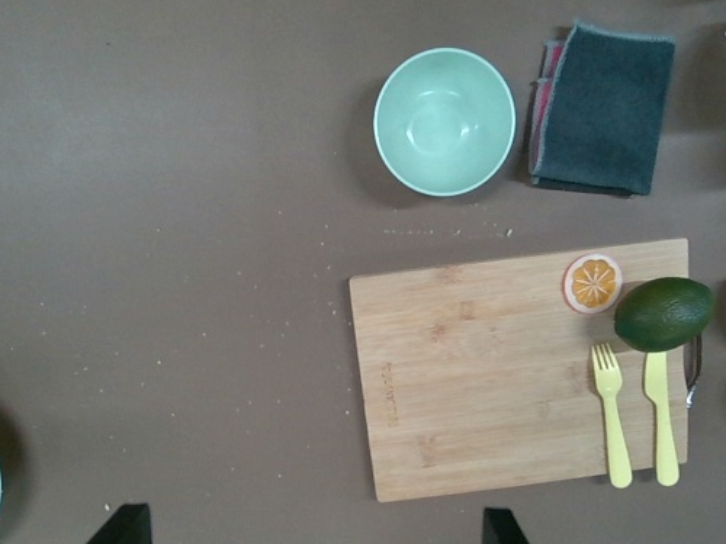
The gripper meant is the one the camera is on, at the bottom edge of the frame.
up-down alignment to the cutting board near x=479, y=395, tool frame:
down by 2.5 in
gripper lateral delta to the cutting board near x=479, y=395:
right by 5.3 in
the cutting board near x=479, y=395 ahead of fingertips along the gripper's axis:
15.5 in
